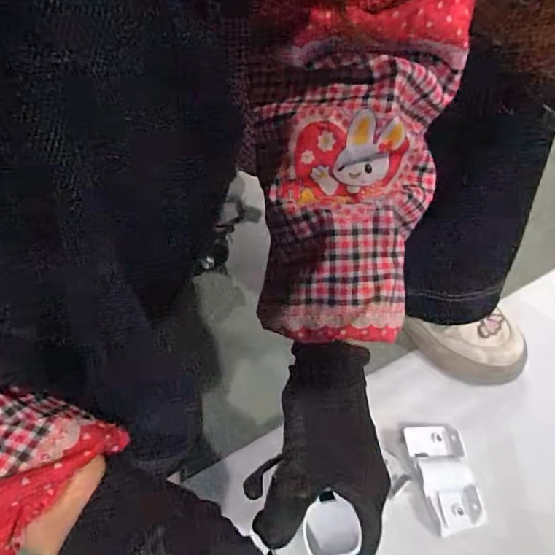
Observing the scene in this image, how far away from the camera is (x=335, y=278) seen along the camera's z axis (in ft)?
0.850

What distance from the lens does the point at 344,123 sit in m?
0.254

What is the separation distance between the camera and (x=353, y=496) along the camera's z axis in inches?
10.73

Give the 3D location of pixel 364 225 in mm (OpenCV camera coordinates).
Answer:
(50, -30, 258)

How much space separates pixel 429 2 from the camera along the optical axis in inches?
8.96

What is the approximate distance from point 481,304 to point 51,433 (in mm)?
406

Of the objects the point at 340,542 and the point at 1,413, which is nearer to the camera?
the point at 1,413

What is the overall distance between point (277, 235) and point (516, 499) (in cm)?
37.4

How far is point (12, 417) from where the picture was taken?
0.741ft

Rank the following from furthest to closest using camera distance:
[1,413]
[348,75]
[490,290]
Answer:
[490,290], [348,75], [1,413]

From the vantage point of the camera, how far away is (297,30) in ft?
0.782

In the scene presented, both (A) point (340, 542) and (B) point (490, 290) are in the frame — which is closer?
(A) point (340, 542)

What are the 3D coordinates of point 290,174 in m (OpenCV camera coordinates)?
(0.008, -0.061, 0.264)

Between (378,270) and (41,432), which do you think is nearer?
(41,432)

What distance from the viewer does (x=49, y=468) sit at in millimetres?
212

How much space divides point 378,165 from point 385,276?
0.067 meters

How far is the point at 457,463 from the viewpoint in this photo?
0.432 meters

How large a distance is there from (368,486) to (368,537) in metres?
0.028

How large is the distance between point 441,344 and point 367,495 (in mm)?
275

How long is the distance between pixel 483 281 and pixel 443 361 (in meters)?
0.110

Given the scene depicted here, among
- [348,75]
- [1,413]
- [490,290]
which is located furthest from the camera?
[490,290]

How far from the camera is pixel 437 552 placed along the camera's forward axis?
40.4 centimetres

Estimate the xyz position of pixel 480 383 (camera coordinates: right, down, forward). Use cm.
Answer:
(22.5, 11.7, 50.1)
